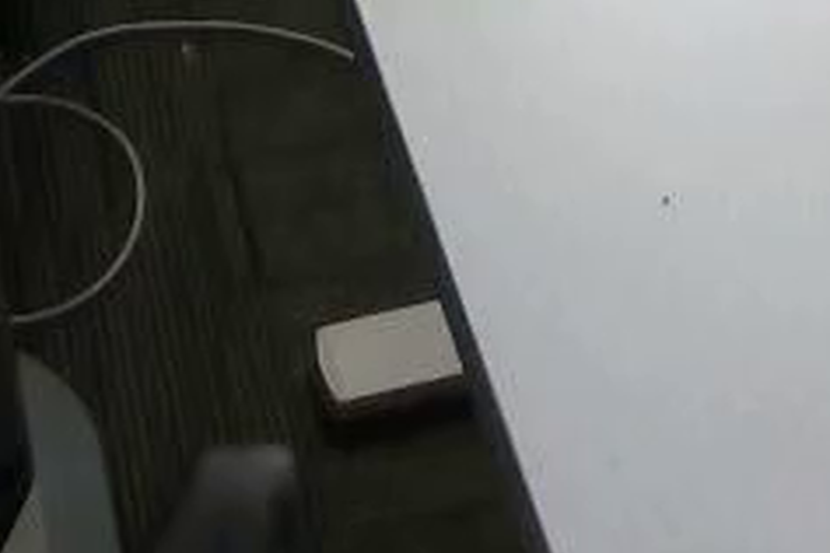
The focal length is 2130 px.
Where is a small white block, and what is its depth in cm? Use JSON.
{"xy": [386, 355], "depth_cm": 132.7}
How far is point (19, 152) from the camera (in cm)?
150.4
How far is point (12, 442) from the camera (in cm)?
37.5
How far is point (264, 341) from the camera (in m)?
1.395
